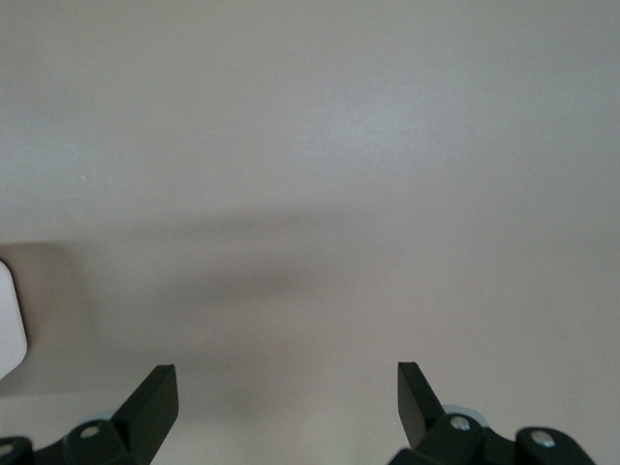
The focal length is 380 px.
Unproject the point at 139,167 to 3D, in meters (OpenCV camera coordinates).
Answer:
(-0.258, -0.099, 0.554)

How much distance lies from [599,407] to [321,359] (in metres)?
0.468

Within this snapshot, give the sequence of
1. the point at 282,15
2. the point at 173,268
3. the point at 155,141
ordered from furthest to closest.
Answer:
the point at 173,268
the point at 155,141
the point at 282,15

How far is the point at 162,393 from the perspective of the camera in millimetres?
136

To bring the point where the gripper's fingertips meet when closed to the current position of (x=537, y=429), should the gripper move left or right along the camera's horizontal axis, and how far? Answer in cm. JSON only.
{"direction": "right", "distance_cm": 7.1}

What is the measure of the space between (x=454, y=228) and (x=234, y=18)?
1.429ft

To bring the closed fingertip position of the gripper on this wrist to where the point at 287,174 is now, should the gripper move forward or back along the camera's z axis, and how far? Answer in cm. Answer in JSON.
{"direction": "forward", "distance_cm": 39.0}

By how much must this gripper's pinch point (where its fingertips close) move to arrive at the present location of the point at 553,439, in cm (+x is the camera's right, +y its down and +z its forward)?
(7.1, -0.8, -7.0)

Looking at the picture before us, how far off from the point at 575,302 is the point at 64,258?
80.4cm

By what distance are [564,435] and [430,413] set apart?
0.112 feet

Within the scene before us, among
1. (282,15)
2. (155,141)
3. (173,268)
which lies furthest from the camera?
(173,268)

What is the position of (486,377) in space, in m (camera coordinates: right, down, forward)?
(0.285, 0.234, 0.608)

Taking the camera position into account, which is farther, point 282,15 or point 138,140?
point 138,140

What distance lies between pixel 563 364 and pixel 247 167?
59.3 centimetres

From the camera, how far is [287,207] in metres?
0.562

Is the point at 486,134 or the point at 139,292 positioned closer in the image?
the point at 486,134

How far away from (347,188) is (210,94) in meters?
0.238

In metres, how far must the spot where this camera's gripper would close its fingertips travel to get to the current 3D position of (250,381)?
0.496

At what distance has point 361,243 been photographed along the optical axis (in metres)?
0.571

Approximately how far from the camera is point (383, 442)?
0.634 metres

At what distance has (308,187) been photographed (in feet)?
1.825

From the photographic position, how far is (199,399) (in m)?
0.623

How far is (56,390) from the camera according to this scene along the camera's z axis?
623 mm

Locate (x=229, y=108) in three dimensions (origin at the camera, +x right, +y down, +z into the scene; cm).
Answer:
(-12.0, -18.0, 53.7)

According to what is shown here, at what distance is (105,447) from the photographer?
97 millimetres

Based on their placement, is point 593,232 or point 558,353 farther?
point 558,353

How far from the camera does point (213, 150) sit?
1.799 feet
